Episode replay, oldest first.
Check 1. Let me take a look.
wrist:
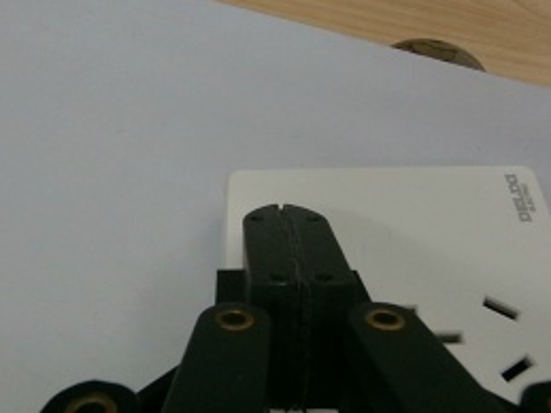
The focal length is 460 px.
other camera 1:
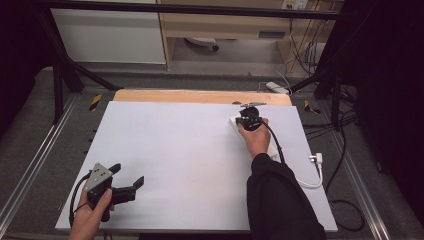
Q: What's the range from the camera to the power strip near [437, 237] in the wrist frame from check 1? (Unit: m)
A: 0.120 meters
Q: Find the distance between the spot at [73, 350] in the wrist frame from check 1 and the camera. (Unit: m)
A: 0.126 meters
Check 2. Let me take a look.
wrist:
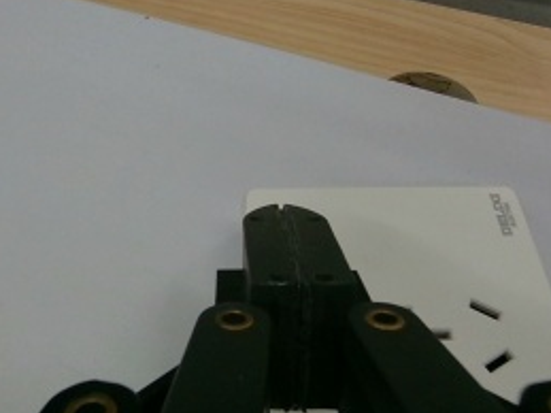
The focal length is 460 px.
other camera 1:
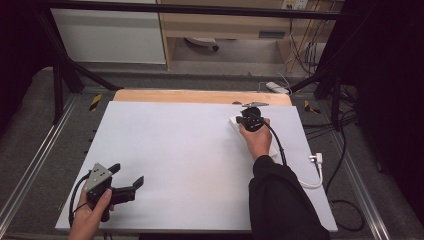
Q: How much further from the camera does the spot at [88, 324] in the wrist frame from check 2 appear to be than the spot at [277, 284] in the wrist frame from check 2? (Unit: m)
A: 0.068 meters
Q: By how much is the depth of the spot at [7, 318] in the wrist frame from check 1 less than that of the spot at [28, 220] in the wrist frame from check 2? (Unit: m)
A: 0.038 meters
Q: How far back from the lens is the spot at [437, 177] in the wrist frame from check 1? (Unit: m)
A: 0.130 meters
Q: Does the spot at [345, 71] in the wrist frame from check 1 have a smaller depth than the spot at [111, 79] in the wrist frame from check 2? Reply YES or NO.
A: YES
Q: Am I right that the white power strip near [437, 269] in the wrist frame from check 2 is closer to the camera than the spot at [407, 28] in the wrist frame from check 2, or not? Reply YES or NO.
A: YES
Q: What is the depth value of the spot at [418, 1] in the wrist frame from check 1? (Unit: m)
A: 0.243 meters
